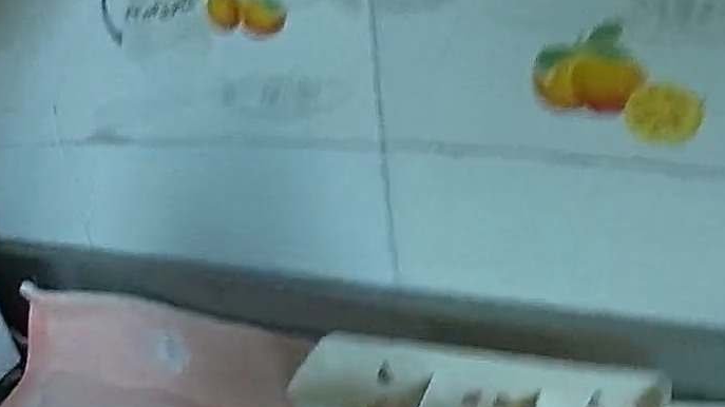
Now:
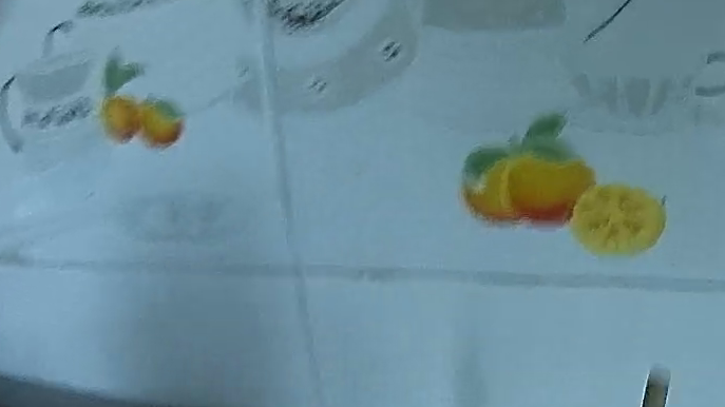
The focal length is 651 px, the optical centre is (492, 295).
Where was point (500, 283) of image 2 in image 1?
[561, 160]
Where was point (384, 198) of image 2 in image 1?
[465, 84]
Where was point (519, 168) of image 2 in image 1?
[582, 65]
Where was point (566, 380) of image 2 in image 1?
[612, 249]
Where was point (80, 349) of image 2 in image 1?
[169, 219]
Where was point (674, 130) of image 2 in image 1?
[714, 40]
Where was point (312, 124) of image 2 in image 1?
[405, 20]
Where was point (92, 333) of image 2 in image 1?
[182, 204]
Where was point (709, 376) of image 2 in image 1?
out of view
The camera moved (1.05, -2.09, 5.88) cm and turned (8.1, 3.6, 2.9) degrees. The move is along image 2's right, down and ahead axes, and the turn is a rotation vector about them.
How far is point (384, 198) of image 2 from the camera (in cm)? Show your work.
In image 1: (465, 84)
Lens distortion: too large to triangulate
Depth by eye ≈ 32.7 cm
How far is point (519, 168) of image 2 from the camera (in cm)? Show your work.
In image 1: (582, 65)
Lens distortion: too large to triangulate
Depth by eye ≈ 30.7 cm
